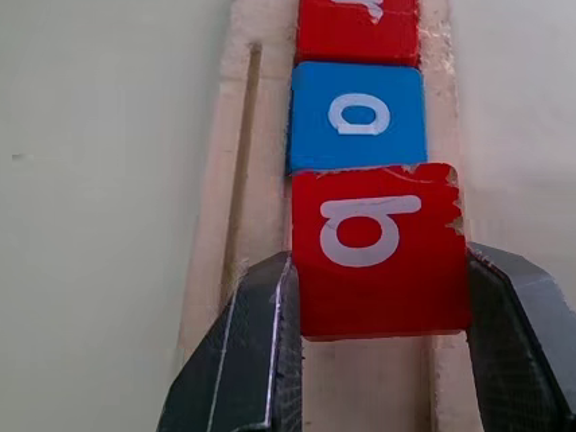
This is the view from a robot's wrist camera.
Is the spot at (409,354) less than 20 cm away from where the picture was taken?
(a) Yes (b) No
a
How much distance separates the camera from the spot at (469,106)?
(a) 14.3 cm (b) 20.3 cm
a
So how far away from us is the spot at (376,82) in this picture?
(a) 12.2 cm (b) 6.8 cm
a
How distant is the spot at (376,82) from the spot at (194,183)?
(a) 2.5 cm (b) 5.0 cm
b
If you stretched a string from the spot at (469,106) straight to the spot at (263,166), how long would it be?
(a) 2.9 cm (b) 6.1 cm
b
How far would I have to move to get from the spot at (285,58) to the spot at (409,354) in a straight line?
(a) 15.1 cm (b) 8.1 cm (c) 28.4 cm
b
